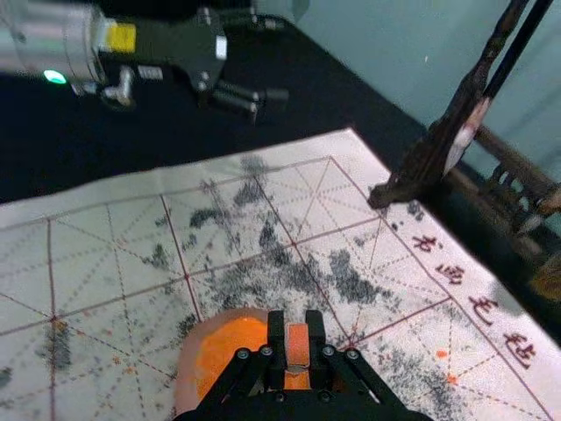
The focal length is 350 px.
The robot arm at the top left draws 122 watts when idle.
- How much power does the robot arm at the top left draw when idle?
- 122 watts
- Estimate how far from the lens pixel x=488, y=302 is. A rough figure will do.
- approximately 287 millimeters
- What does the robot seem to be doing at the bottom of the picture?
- It seems to be holding a small orange piece over a round dish with something orange in it, perhaps to grind ink.
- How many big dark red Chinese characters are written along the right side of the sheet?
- There are four big characters.
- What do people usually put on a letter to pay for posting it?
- A postage stamp
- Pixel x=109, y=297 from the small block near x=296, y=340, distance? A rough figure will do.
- approximately 180 millimeters
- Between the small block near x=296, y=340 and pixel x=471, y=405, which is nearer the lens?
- the small block near x=296, y=340
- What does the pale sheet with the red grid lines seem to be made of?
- It seems to be made of felt or a similar fabric.
